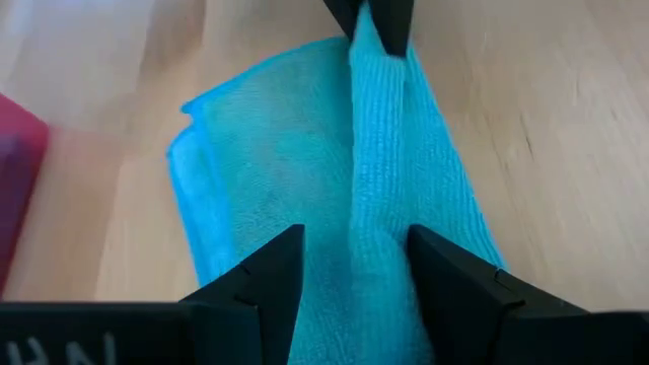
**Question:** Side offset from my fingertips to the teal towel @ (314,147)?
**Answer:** 1.6 cm to the left.

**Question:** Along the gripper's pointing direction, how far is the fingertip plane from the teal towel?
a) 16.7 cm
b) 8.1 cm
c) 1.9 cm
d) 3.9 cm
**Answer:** d)

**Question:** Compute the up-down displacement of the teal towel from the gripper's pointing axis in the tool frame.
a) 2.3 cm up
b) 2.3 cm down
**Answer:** a)

